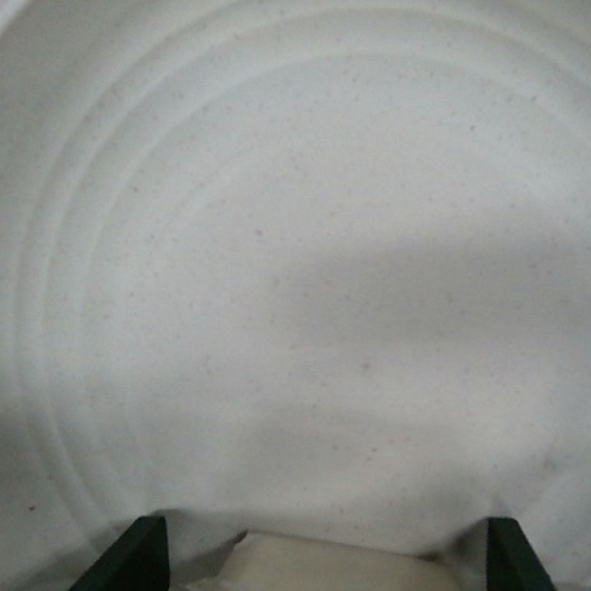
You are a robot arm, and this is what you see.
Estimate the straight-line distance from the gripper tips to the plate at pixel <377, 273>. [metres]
~0.085 meters
